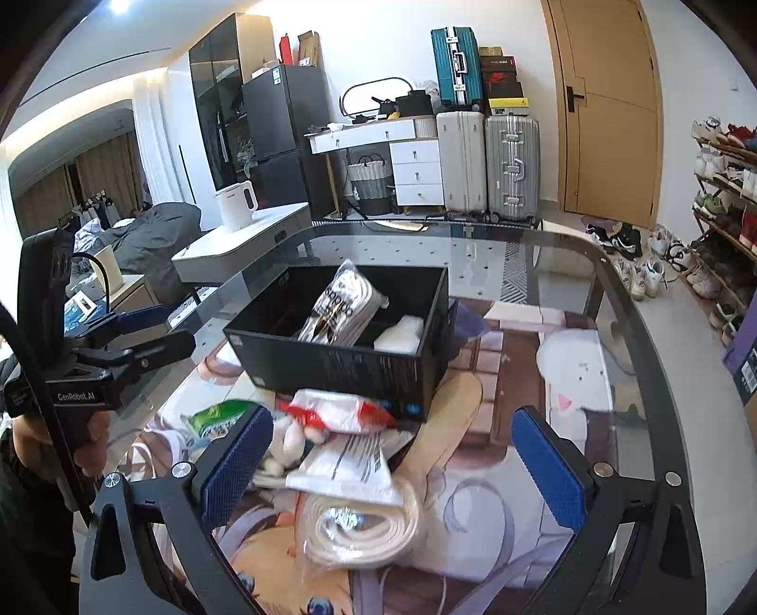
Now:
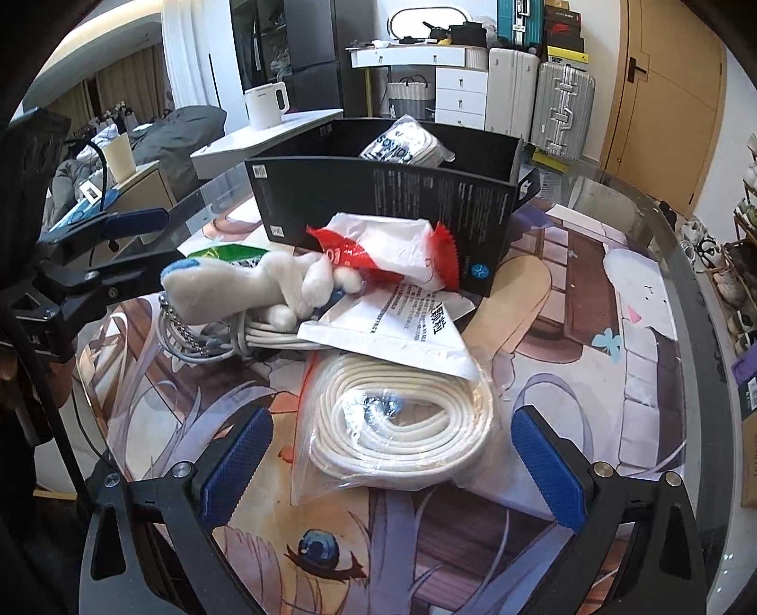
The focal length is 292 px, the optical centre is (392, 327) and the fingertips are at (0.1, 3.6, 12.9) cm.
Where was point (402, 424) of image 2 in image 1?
[359, 530]
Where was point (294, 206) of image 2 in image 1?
[268, 367]
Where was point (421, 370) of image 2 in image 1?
[365, 501]
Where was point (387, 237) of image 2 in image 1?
[333, 408]
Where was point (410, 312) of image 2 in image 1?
[362, 452]
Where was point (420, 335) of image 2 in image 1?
[367, 472]
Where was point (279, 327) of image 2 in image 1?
[272, 474]
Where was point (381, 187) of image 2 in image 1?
[326, 361]
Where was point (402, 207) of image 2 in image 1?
[345, 373]
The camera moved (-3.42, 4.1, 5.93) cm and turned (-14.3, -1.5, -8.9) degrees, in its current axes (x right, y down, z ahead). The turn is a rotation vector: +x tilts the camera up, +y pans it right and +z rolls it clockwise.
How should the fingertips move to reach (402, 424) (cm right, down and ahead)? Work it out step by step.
Same point in image 1: (359, 530)
Lens distortion: too large to triangulate
Depth by eye ≈ 11.0 cm
Right of the camera = (x − centre x) × depth / focal length = (402 − 392) × 11.0 / 292 = 0.4 cm
Down from the camera = (y − centre y) × depth / focal length = (424 − 327) × 11.0 / 292 = 3.7 cm
From the fingertips = (right, down, depth) − fingertips = (0.4, 3.7, 11.0) − (0.1, 3.6, 12.9) = (0.3, 0.1, -1.9) cm
Is that point where the fingertips would close? yes
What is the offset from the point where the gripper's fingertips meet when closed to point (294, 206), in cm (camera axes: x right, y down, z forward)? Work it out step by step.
Same point in image 1: (268, 367)
Lens distortion: too large to triangulate
Depth by eye ≈ 17.7 cm
Right of the camera ≈ -6.6 cm
Down from the camera ≈ -8.2 cm
From the fingertips = (right, down, depth) − fingertips = (-6.6, -8.2, 17.7) − (0.1, 3.6, 12.9) = (-6.7, -11.8, 4.8) cm
Is that point where the fingertips would close? no
